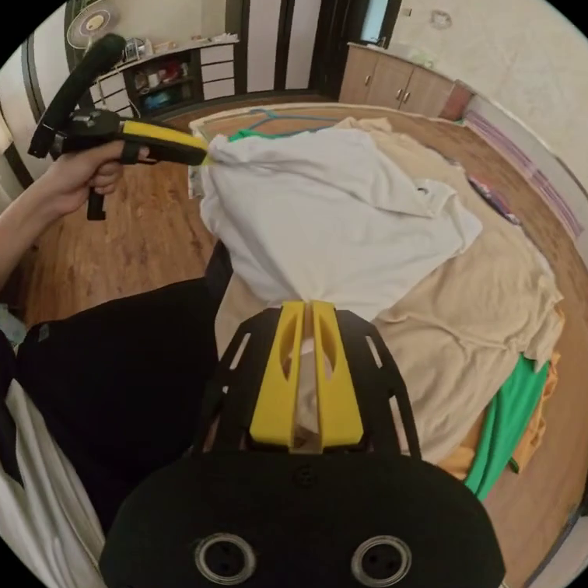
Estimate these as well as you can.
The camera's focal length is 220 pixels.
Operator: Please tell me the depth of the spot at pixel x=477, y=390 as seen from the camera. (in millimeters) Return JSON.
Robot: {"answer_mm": 219}
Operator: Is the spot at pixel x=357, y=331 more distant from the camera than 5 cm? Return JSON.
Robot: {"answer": true}
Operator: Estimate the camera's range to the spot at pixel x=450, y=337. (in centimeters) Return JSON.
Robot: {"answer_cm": 25.3}
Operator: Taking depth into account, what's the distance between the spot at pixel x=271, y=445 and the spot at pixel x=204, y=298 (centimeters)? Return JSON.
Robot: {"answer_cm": 27.9}
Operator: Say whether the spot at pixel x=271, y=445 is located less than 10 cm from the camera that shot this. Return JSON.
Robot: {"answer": true}
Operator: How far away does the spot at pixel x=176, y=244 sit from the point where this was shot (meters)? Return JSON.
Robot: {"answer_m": 1.164}
